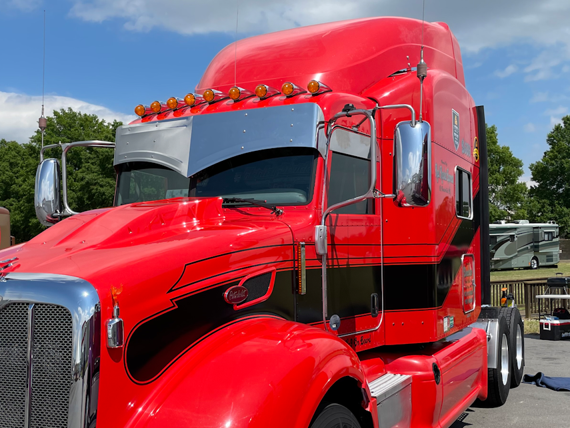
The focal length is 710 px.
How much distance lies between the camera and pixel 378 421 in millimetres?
4407

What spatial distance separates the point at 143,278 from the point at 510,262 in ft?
132

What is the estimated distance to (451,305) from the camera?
6.48 metres

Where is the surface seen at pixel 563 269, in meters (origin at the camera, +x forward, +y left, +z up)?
(41.09, -15.65, -3.17)

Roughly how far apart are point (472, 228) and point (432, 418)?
2.50 metres

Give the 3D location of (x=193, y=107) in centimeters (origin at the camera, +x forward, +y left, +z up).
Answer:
(514, 66, 76)

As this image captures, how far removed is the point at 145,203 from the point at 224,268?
3.88 ft

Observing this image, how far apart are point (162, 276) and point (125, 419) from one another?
0.65m

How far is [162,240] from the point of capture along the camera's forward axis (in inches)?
140

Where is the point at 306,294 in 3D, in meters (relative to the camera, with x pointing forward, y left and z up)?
(4.22, -0.13, -0.48)

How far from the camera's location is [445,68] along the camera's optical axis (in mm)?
7057

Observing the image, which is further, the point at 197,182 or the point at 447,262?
the point at 447,262

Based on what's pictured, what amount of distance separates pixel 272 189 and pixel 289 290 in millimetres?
761

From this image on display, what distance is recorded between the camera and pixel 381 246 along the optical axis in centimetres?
523

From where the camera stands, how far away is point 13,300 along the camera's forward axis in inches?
111

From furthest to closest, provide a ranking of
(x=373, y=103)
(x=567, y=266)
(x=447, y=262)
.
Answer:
1. (x=567, y=266)
2. (x=447, y=262)
3. (x=373, y=103)

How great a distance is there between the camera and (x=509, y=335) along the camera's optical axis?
896cm

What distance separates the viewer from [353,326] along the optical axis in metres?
4.90

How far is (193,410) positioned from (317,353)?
769 mm

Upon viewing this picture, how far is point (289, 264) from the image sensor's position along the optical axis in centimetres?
406

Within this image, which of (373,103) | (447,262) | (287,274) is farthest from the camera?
(447,262)

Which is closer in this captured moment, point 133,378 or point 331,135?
point 133,378

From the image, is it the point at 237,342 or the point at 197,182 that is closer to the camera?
the point at 237,342
